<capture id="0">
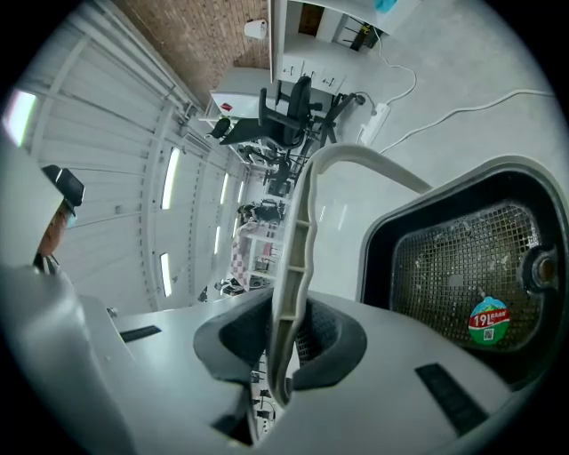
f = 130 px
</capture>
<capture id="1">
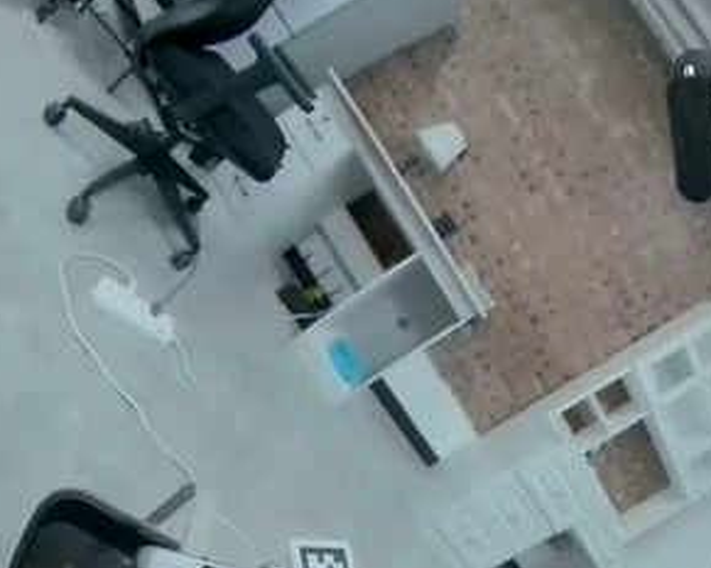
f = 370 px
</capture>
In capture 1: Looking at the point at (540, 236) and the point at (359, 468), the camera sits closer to the point at (359, 468).
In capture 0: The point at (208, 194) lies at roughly three hundred ninety-one centimetres from the camera.
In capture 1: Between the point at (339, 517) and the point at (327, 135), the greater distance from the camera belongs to the point at (327, 135).
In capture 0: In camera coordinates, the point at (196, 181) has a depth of three hundred forty-one centimetres.
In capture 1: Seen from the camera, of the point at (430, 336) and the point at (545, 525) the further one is the point at (430, 336).
